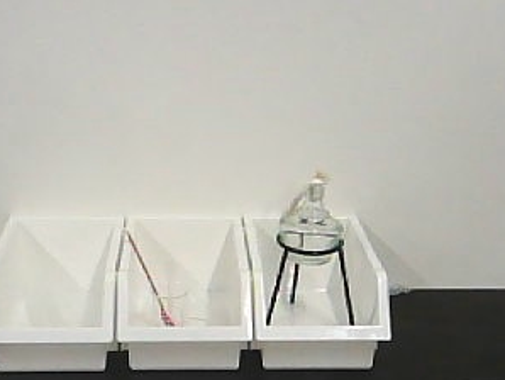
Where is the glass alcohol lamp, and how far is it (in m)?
(305, 231), 1.027 m
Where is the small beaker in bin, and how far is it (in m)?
(165, 306), 1.071 m
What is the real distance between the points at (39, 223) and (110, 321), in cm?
23.5
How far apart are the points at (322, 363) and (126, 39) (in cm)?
46.1
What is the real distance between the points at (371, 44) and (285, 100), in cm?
12.6
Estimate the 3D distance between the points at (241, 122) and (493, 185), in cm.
35.3
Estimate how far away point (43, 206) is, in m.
1.117
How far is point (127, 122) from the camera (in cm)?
107.4
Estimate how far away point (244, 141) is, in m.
1.083
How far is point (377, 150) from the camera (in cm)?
108.7
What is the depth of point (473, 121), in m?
1.082
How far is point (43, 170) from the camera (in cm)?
109.1
